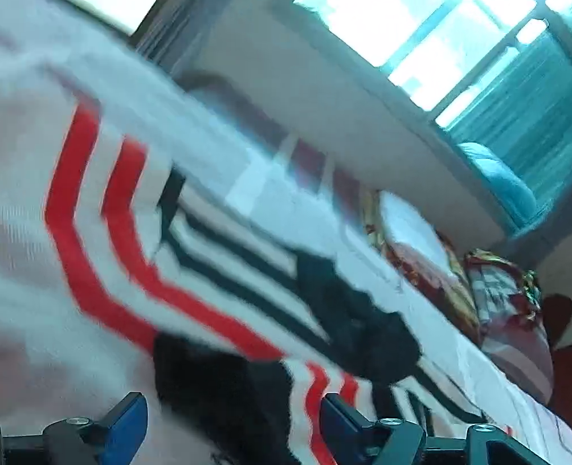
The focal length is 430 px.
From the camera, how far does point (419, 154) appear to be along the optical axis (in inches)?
75.71

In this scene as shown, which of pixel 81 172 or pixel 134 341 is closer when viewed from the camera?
pixel 134 341

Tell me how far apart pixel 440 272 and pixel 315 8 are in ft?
4.412

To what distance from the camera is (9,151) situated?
0.600ft

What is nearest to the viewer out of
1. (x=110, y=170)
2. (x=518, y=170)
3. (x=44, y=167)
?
(x=44, y=167)

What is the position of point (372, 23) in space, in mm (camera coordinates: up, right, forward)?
(1067, 451, 1943)

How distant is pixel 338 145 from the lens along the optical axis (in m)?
1.921

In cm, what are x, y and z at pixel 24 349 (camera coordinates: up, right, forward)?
(-3.6, -8.7, 11.8)

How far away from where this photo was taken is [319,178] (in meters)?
1.669

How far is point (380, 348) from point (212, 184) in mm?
177

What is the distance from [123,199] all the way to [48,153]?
0.160ft

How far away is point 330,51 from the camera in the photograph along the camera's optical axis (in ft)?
5.782

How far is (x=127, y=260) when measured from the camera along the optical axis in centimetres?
19.3

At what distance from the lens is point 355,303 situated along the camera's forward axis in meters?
0.332

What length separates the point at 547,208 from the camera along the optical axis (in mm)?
1919

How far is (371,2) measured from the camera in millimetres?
1894

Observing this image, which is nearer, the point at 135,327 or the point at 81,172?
the point at 135,327

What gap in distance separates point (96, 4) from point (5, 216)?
356.4 cm

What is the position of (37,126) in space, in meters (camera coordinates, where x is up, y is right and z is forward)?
(0.064, -0.132, 0.200)

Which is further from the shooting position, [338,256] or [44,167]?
[338,256]

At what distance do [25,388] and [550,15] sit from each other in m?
2.386

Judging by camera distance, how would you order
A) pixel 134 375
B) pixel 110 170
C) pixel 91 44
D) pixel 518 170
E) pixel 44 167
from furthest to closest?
pixel 518 170, pixel 91 44, pixel 110 170, pixel 44 167, pixel 134 375

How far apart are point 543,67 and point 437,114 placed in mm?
1750
